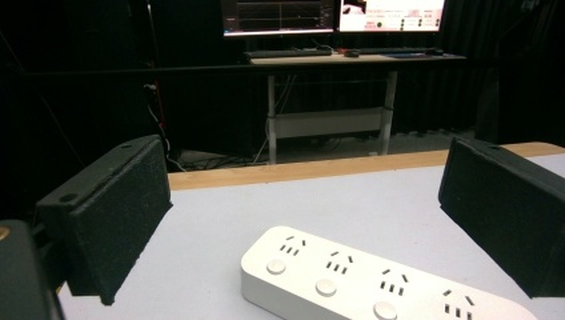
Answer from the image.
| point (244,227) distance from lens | 33cm |
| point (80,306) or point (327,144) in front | point (80,306) |
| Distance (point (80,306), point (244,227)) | 16cm |
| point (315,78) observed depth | 215cm |
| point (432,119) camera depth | 243cm |
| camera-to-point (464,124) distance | 247cm |
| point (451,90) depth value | 234cm |
